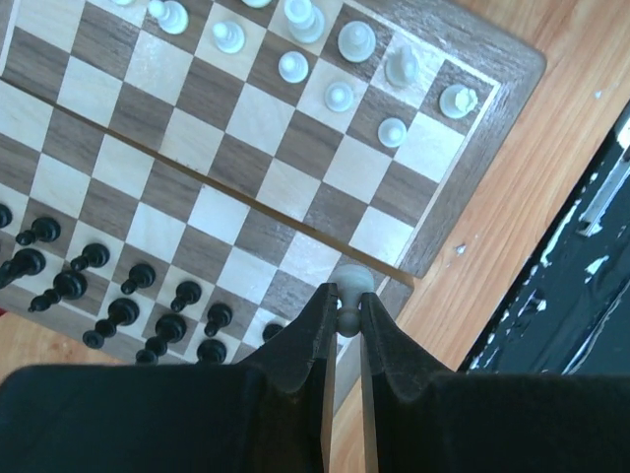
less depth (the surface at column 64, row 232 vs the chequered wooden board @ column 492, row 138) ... the chequered wooden board @ column 492, row 138
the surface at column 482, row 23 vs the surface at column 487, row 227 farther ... the surface at column 487, row 227
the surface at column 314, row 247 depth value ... 26.2 cm
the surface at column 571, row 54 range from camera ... 23.7 cm
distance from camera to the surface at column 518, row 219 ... 27.0 cm
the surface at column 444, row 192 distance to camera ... 24.3 cm
